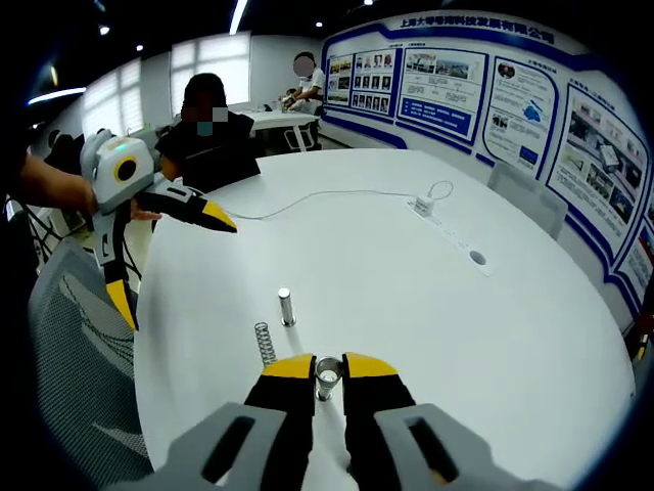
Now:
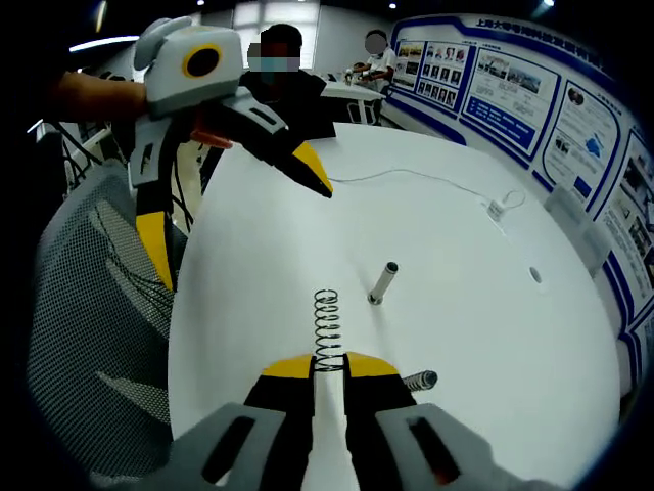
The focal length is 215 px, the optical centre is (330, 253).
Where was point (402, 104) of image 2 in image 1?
[339, 120]
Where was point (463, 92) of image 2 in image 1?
[395, 95]
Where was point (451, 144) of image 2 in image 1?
[379, 152]
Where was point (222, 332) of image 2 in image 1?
[172, 369]
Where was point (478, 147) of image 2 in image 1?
[414, 146]
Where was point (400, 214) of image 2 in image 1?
[315, 237]
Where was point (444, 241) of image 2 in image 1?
[361, 253]
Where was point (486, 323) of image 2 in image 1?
[416, 322]
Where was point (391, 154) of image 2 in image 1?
[313, 179]
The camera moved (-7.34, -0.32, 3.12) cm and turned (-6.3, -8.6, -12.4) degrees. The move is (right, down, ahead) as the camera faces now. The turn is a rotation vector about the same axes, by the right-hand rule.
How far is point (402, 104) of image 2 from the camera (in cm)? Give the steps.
Same point in image 1: (339, 120)
Lens distortion: too large to triangulate
Estimated depth ≈ 316.1 cm
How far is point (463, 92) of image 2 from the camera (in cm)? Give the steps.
Same point in image 1: (395, 95)
Lens distortion: too large to triangulate
Estimated depth ≈ 175.6 cm
